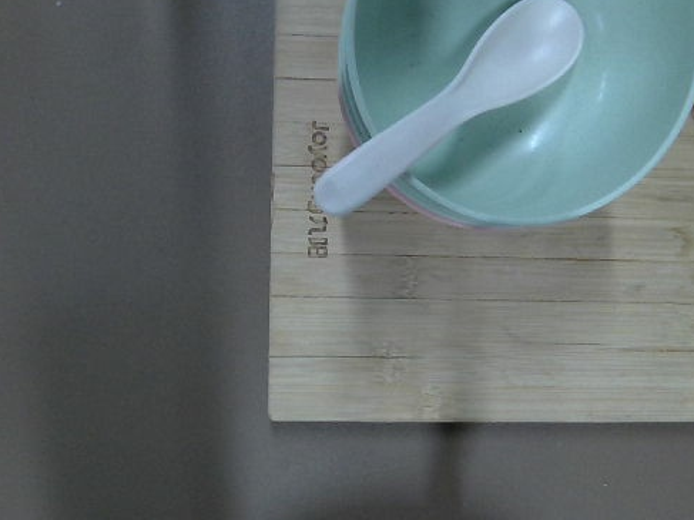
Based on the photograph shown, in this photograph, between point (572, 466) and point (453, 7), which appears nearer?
point (453, 7)

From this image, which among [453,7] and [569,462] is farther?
[569,462]

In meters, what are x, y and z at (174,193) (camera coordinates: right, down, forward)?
(-0.090, -0.035, 0.347)

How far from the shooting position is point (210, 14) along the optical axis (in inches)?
13.86

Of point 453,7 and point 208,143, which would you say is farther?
point 208,143

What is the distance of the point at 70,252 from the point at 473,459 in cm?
23.7

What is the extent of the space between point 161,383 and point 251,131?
140 millimetres

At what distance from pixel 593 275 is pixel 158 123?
0.789 ft

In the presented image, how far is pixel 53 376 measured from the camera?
13.44 inches

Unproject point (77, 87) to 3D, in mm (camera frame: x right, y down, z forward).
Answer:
(-140, -89, 348)

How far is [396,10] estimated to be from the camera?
0.869 ft

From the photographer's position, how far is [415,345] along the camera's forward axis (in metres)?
0.337

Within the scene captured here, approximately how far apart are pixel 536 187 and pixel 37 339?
25.8 centimetres

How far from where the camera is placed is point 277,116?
0.338m

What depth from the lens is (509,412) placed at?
338 mm

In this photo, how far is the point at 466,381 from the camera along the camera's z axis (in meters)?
0.338

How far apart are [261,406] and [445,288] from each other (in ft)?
0.374

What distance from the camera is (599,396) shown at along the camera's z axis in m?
0.340

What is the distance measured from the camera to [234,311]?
346mm

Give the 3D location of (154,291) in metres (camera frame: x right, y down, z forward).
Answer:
(-0.100, 0.016, 0.345)

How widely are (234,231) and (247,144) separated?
4.6 cm
